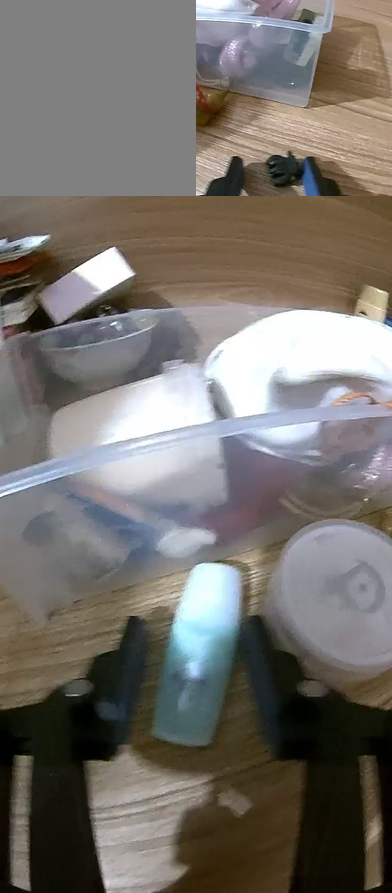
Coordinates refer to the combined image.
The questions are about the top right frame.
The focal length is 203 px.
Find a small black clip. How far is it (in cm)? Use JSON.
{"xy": [284, 165], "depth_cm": 12.2}
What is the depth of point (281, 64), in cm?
13.3
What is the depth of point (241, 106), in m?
0.17
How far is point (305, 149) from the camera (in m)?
0.14
